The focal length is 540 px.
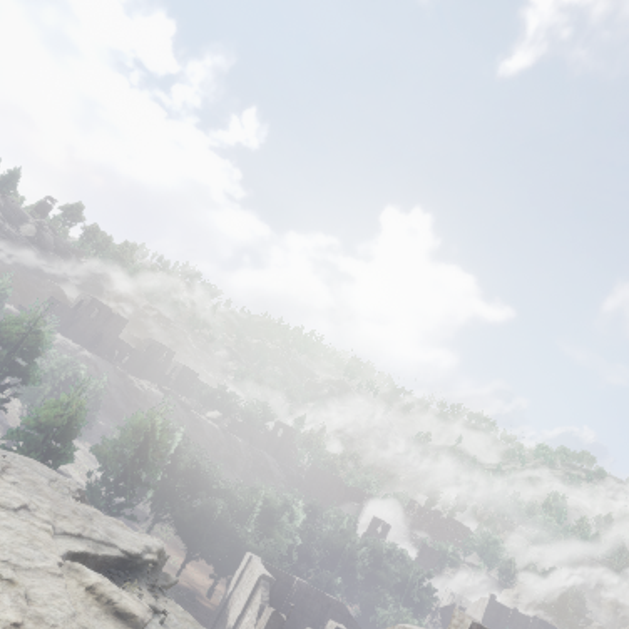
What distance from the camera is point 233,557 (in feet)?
180

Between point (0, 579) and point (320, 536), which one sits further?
point (320, 536)

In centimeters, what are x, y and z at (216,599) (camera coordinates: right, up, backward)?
(-1015, -3032, -5997)

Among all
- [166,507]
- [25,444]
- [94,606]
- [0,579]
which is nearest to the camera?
[0,579]

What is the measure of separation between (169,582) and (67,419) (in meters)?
19.5

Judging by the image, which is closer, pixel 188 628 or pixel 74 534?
pixel 74 534

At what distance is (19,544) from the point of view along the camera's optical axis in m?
8.76

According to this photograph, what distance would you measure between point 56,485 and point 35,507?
8062 mm

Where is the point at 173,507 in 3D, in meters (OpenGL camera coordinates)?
(-14.62, -20.17, -59.11)

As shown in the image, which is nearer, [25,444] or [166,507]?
[25,444]

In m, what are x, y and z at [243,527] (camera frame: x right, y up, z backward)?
(-6.93, -21.44, -56.31)

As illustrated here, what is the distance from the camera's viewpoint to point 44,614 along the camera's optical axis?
7.25 meters

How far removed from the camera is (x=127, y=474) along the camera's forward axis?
39.6m

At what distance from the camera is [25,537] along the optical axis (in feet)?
29.7

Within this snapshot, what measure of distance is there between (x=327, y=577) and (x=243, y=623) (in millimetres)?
25142

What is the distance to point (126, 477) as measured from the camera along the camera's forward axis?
1557 inches

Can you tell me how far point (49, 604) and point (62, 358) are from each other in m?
59.3

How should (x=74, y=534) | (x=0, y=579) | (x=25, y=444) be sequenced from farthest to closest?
(x=25, y=444), (x=74, y=534), (x=0, y=579)

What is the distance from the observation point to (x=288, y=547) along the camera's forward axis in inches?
2428

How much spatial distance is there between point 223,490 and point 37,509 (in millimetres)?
51167

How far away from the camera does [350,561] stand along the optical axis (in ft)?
258

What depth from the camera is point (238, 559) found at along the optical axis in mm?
54978

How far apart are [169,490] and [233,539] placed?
812 cm
